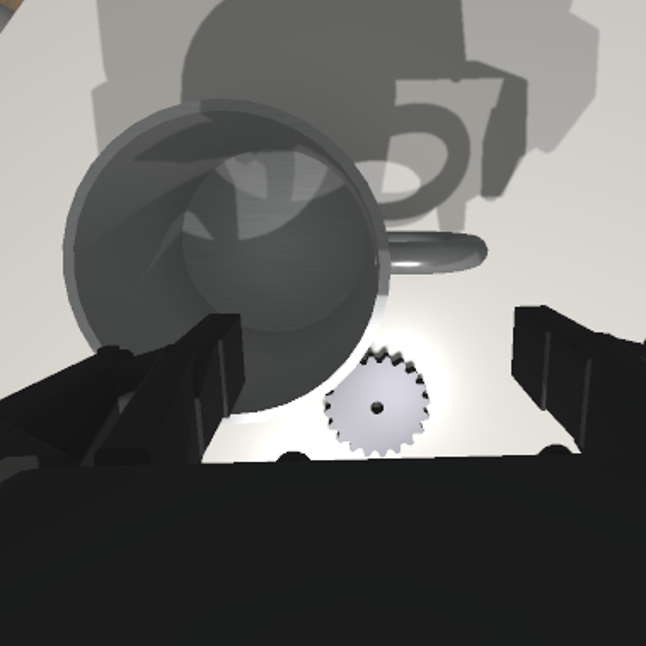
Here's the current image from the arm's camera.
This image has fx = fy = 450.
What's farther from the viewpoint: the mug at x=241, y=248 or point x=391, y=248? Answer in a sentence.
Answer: Of the mug at x=241, y=248 and point x=391, y=248, the one with the larger depth is the mug at x=241, y=248.
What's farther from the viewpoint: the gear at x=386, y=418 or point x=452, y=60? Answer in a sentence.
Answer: Of the gear at x=386, y=418 and point x=452, y=60, the one with the larger depth is the gear at x=386, y=418.
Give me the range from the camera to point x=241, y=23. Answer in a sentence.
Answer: The camera is separated from point x=241, y=23 by 18.2 centimeters.
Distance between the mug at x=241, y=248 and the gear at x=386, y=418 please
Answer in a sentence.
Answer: As the crow flies, the mug at x=241, y=248 to the gear at x=386, y=418 is 10.4 centimeters.
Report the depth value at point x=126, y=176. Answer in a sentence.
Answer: The z-distance from the camera to point x=126, y=176 is 13.3 centimeters.
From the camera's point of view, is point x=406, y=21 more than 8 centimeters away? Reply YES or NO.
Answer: YES
